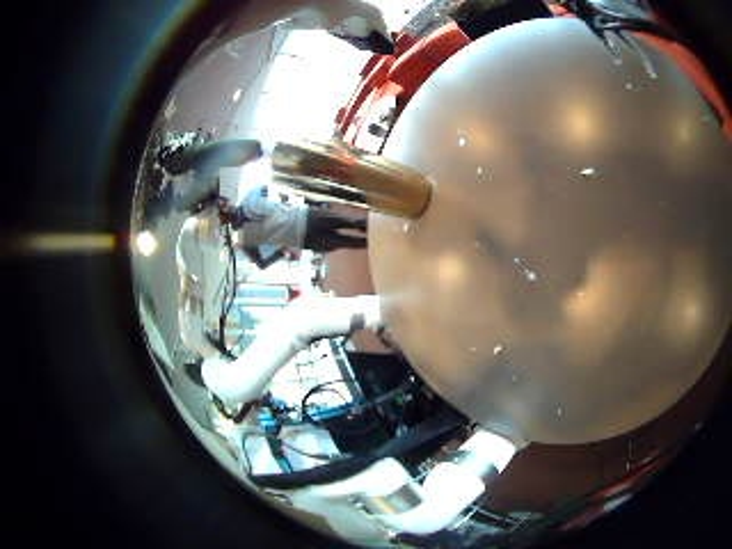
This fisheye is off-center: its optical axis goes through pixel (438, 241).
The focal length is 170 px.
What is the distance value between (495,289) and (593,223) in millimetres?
152

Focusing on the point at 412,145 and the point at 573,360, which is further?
the point at 412,145

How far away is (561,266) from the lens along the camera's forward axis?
0.571ft

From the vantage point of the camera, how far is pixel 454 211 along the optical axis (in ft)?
0.968

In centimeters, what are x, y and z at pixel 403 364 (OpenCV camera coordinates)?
(-12.7, 43.7, 52.1)

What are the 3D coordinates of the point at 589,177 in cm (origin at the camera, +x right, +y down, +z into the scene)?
(17.8, -7.7, 15.4)

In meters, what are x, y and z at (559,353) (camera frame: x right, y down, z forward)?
(0.146, 0.137, 0.158)

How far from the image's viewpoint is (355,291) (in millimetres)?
2393

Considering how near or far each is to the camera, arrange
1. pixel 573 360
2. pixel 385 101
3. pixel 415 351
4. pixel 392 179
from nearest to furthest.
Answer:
pixel 573 360 → pixel 392 179 → pixel 415 351 → pixel 385 101

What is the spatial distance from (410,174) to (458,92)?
9.29 inches

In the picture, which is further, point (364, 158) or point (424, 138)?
point (424, 138)

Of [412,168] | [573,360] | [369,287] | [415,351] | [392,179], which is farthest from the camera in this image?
[369,287]

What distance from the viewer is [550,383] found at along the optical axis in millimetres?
155

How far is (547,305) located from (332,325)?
18.12 inches

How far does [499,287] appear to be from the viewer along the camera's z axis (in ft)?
0.744

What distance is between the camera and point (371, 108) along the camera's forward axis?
171.3 cm

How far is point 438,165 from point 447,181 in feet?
0.168

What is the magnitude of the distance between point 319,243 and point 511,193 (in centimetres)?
144.2

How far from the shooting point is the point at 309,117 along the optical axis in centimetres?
293.0

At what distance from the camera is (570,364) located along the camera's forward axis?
0.474 ft

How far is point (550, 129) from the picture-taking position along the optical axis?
0.608ft

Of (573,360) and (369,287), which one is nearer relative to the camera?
(573,360)

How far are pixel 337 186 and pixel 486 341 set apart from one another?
31.7cm
